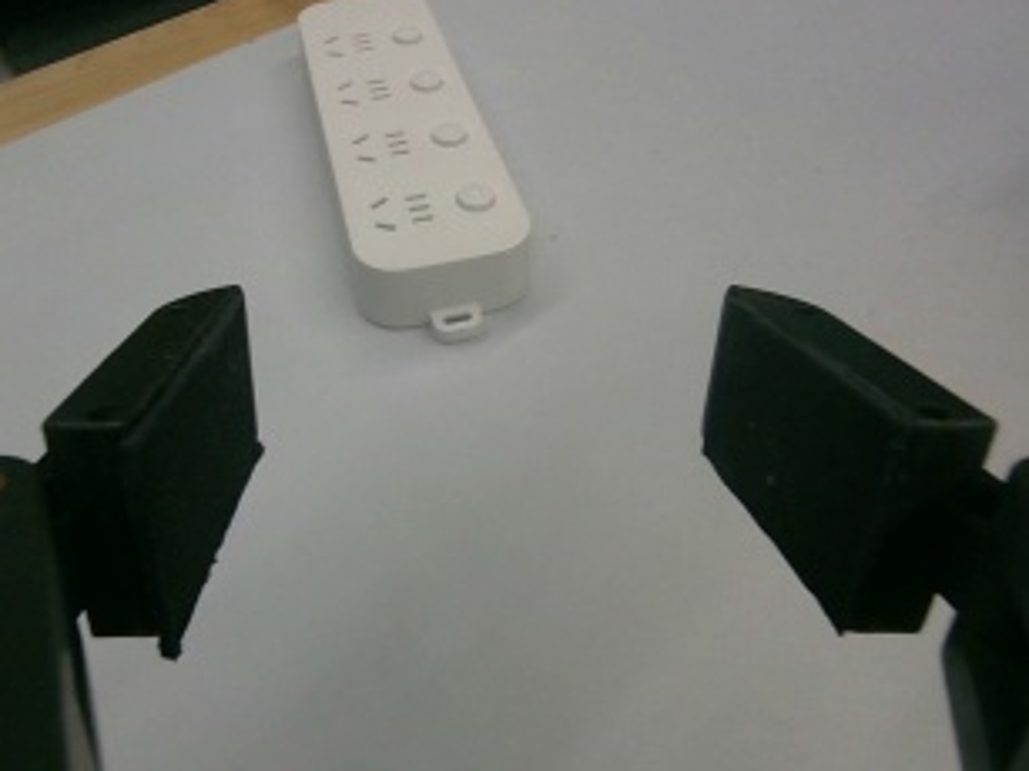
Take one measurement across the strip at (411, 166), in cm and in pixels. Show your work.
Real size ≈ 6.7 cm
Edges: (336, 182), (497, 149)
Size in pixels = √((497 − 336)² + (182 − 149)²) = 164 px
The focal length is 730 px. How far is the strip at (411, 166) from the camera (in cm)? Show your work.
Depth = focal length × real size / size in pixels = 730 × 6.7 / 164 = 29.8 cm
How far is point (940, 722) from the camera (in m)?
0.19
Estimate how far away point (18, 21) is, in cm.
190.0
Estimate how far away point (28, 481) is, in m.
0.07
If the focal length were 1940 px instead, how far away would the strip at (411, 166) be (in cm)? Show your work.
Depth = focal length × real size / size in pixels = 1940 × 6.7 / 164 = 79.3 cm
